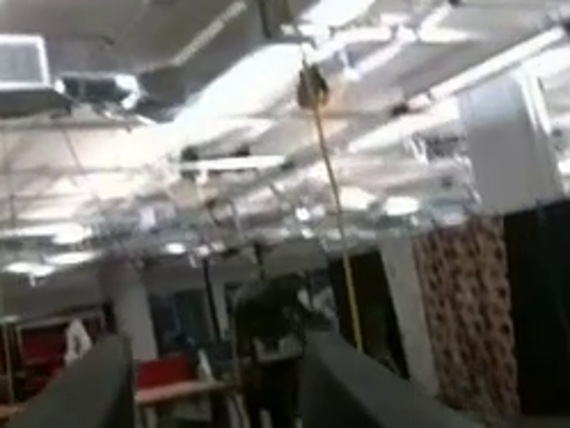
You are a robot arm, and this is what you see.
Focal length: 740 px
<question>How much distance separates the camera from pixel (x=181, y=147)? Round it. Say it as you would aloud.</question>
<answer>Five hundred six centimetres</answer>
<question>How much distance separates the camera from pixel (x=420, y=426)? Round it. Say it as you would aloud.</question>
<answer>Eight centimetres</answer>
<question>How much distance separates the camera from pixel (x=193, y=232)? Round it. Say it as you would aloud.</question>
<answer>Five hundred thirty-seven centimetres</answer>
